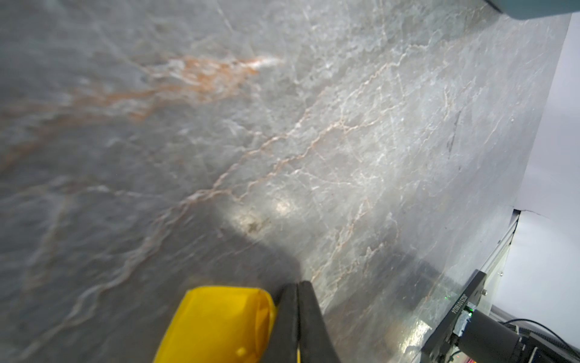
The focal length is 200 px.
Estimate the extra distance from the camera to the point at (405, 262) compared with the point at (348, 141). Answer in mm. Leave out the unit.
69
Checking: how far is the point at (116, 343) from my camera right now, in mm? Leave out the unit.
61
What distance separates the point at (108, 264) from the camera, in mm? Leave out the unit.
55
